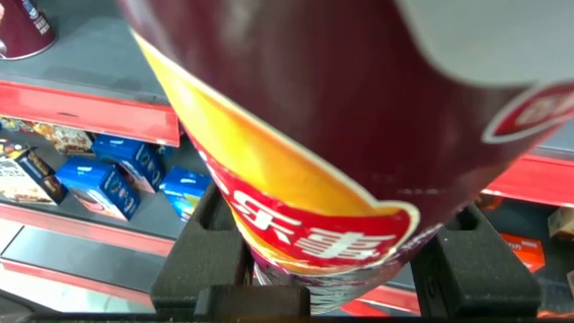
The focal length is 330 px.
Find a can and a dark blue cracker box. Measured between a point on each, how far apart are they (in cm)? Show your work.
Can: pixel (17, 34), depth ≈ 35.5 cm
Dark blue cracker box: pixel (92, 179), depth ≈ 60.4 cm
Offset across the image ≈ 20.3 cm
Depth offset = 60.4 - 35.5 = 24.9 cm
Distance = sqrt(offset across the image^2 + depth offset^2) = sqrt(20.3^2 + 24.9^2) = 32.1 cm
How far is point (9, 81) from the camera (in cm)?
35.5
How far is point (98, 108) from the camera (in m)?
0.340
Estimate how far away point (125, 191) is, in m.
0.664
